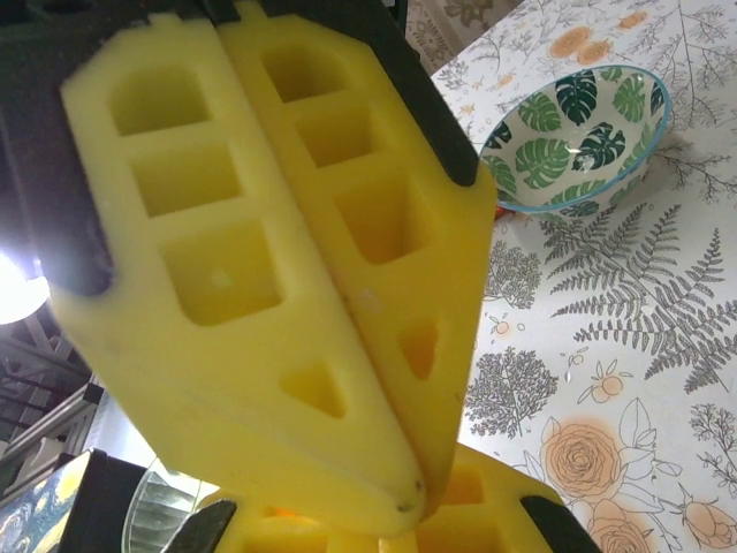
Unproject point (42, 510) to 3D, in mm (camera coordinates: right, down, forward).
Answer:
(-291, 207, 393)

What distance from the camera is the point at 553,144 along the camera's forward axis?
0.343 m

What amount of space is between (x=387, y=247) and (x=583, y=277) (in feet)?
0.889

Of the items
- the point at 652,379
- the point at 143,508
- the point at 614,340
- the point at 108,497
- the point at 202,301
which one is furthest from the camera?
the point at 108,497

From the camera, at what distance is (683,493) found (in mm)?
202

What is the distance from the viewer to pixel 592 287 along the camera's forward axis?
0.284m

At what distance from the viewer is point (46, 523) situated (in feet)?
1.223

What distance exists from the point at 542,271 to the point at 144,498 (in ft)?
1.061

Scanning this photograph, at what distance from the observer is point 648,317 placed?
0.827ft

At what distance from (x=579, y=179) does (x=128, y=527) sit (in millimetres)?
393

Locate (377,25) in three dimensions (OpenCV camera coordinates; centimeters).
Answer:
(0.1, -3.6, 6.4)

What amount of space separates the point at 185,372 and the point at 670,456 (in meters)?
0.247

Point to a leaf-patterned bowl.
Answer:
(575, 127)

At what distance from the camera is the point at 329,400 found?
43mm

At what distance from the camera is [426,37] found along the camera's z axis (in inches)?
24.73

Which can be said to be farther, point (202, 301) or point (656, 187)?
point (656, 187)

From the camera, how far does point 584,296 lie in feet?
0.931

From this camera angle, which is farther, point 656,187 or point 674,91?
point 674,91
